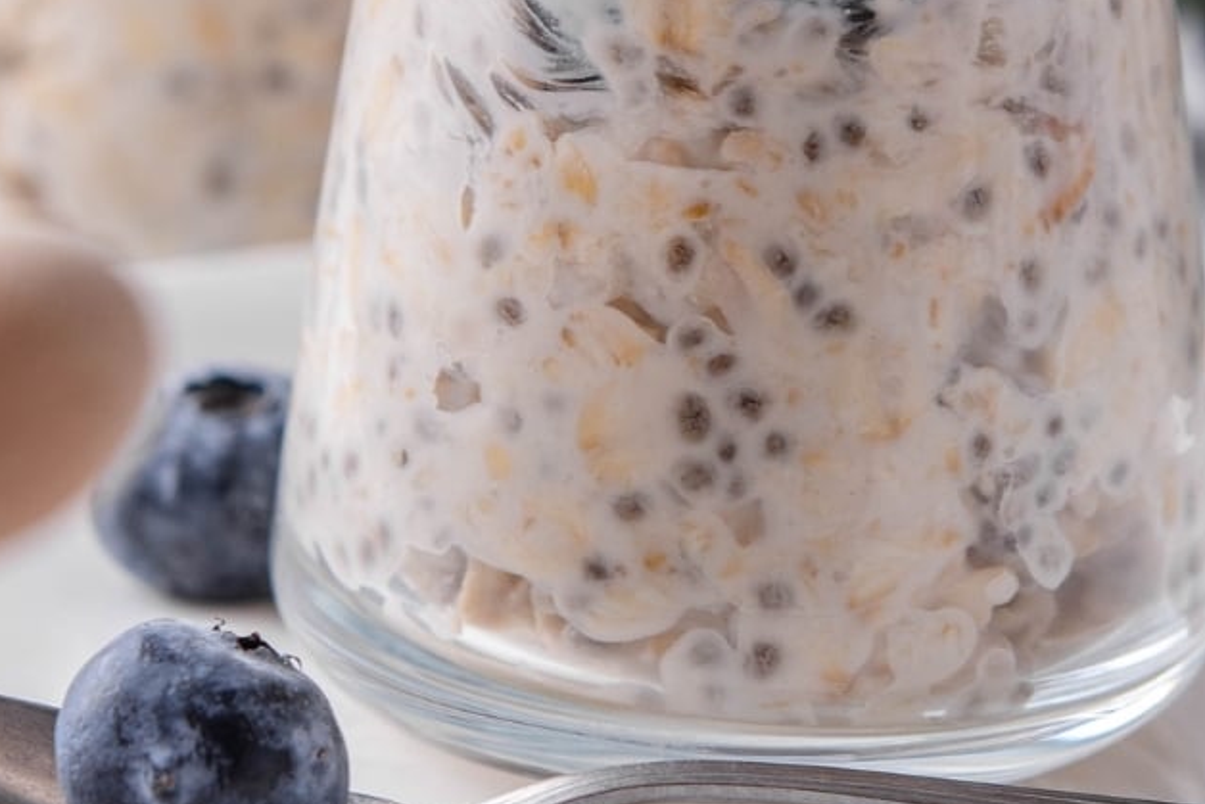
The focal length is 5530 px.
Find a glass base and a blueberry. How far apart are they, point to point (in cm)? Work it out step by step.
Glass base: pixel (645, 737), depth ≈ 34.0 cm
Blueberry: pixel (204, 745), depth ≈ 32.4 cm
Difference across the image ≈ 2.6 cm
Depth difference = 34.0 - 32.4 = 1.6 cm
Total distance = √(difference across the image² + depth difference²) = √(2.6² + 1.6²) = 3.1 cm
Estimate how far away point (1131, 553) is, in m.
0.349
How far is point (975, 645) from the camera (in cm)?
34.2
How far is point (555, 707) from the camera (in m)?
0.343
